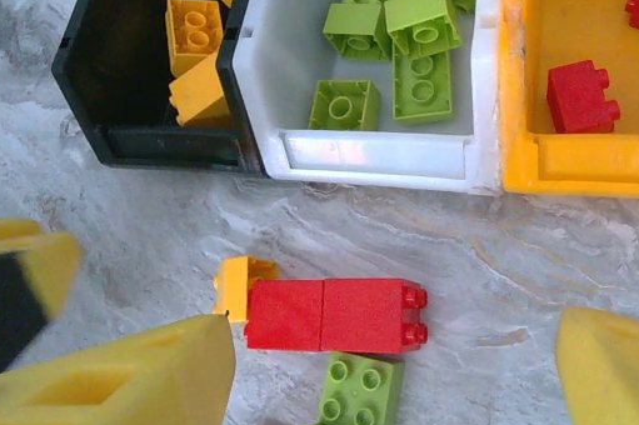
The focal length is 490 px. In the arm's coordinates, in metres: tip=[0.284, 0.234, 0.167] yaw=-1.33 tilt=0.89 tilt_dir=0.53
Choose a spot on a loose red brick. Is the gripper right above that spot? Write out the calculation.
Loose red brick: at (332, 316)
Where the gripper would land: (502, 344)
Gap right in the picture ≈ -0.071 m
Gap up in the picture ≈ 0.012 m
Picture right, in the arm's axes = (cos(yaw), sin(yaw)) = (cos(-1.33), sin(-1.33)) = (0.238, -0.971)
Picture up, in the arm's axes = (-sin(yaw), cos(yaw)) = (0.971, 0.238)
Move = gap right · picture right + gap up · picture up = -0.071 · (0.238, -0.971) + 0.012 · (0.971, 0.238) = (-0.005, 0.072) m
Target = tip + move = (0.284, 0.234) + (-0.005, 0.072) = (0.279, 0.306) m
Length of the move = √((-0.005)² + 0.072²) = 0.072 m
Lined up (within 0.02 m)? 0.072 ≥ 0.02, so no
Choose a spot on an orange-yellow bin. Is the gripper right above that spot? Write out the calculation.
Orange-yellow bin: at (638, 178)
Where the gripper would land: (502, 344)
Gap right in the picture ≈ 0.065 m
Gap up in the picture ≈ 0.059 m
Picture right, in the arm's axes = (cos(yaw), sin(yaw)) = (cos(-1.33), sin(-1.33)) = (0.238, -0.971)
Picture up, in the arm's axes = (-sin(yaw), cos(yaw)) = (0.971, 0.238)
Move = gap right · picture right + gap up · picture up = 0.065 · (0.238, -0.971) + 0.059 · (0.971, 0.238) = (0.073, -0.049) m
Target = tip + move = (0.284, 0.234) + (0.073, -0.049) = (0.357, 0.185) m
Length of the move = √(0.073² + (-0.049)²) = 0.088 m
Lined up (within 0.02 m)? 0.088 ≥ 0.02, so no
